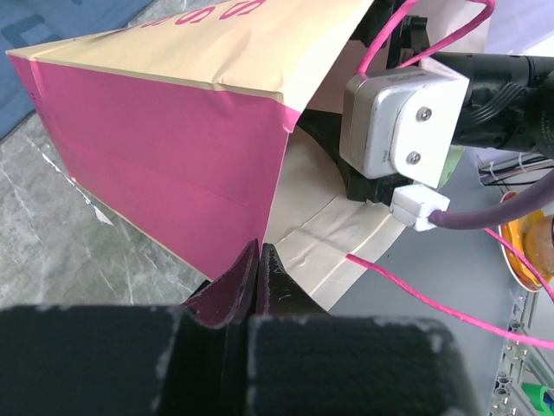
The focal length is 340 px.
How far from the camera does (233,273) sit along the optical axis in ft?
0.35

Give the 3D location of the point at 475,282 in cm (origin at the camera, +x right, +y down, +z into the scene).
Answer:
(37.3, 13.6, 62.8)

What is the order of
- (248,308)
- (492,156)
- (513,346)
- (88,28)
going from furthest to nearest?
(492,156), (513,346), (88,28), (248,308)

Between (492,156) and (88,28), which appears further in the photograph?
(492,156)

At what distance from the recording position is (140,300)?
1.049 feet

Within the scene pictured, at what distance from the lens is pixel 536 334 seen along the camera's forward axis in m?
0.70

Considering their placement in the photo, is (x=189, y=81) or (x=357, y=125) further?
(x=357, y=125)

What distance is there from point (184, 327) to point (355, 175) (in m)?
0.20

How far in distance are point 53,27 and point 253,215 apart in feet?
1.10

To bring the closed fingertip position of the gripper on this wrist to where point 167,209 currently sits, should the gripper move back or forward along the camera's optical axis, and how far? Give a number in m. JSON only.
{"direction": "forward", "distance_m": 0.034}

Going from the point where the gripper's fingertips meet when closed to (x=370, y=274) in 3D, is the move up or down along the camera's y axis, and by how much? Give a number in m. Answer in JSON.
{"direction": "down", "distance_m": 0.074}

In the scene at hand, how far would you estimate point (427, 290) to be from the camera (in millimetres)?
544

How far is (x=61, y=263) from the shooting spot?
29.2cm

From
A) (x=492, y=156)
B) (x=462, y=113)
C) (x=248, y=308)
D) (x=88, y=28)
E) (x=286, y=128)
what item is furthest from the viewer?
(x=492, y=156)

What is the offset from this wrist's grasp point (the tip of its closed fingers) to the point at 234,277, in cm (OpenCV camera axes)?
(-0.7, 0.2, -4.8)

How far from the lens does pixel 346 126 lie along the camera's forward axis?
0.15 meters

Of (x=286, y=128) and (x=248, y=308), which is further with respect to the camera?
(x=286, y=128)

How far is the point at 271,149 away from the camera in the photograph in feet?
0.36

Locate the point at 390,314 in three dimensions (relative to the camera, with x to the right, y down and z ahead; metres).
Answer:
(0.166, 0.150, 0.487)

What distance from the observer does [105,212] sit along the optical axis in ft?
1.05

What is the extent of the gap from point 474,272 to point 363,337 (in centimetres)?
71.2

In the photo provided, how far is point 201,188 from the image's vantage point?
15.2cm

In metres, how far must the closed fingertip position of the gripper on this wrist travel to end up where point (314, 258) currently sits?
0.06

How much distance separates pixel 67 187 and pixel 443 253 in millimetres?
571

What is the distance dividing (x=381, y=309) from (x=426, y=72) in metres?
0.40

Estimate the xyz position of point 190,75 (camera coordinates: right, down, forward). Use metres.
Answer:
(-0.030, -0.048, 0.121)

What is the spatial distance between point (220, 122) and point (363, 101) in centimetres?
5.9
